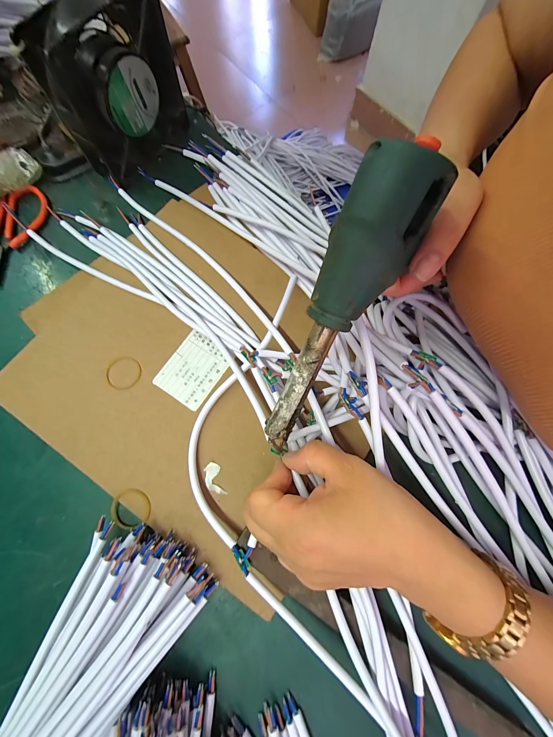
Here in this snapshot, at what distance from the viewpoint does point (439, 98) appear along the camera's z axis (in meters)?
0.261

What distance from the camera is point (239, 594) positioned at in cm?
22.2

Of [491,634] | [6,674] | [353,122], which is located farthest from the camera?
[353,122]

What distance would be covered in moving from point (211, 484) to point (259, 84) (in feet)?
6.766

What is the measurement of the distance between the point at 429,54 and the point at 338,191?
73.5 cm

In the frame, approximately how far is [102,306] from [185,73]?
3.264ft

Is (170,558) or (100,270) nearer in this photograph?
(170,558)

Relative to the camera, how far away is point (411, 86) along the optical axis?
3.816ft

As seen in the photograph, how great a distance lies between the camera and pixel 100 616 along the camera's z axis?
183 mm

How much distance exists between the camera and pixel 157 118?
1.034 ft

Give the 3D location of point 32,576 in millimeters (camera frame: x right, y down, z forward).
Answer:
(-192, 164, 229)

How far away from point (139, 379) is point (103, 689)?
0.677 ft

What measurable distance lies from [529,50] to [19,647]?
593 mm

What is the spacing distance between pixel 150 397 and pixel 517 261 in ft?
0.915

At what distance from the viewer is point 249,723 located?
0.206 metres

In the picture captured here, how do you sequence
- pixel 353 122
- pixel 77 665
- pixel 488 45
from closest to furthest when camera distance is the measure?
pixel 77 665, pixel 488 45, pixel 353 122

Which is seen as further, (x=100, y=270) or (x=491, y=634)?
(x=100, y=270)

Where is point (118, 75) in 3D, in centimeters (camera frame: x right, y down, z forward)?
(-13.9, -25.8, 25.5)

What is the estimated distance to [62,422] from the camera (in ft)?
0.824

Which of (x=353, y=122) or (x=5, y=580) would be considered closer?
(x=5, y=580)

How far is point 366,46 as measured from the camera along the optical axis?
1.484 meters

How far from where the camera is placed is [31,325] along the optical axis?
281mm

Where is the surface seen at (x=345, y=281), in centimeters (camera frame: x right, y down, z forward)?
(3.4, -4.3, 14.3)
